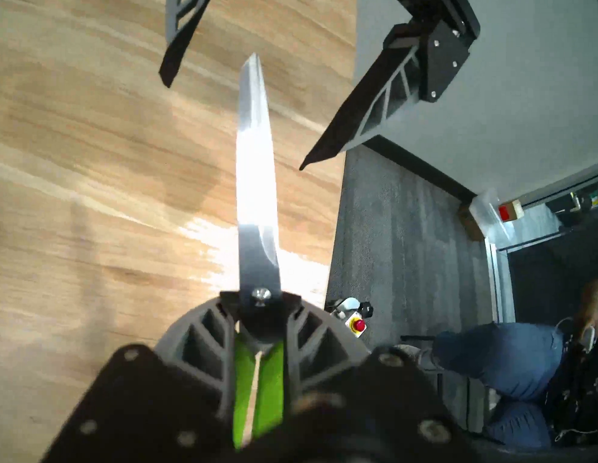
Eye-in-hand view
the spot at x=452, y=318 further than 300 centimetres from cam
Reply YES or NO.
NO
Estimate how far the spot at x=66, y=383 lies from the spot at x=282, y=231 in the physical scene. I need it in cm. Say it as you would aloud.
Nineteen centimetres
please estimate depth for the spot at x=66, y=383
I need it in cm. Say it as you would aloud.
Fifteen centimetres
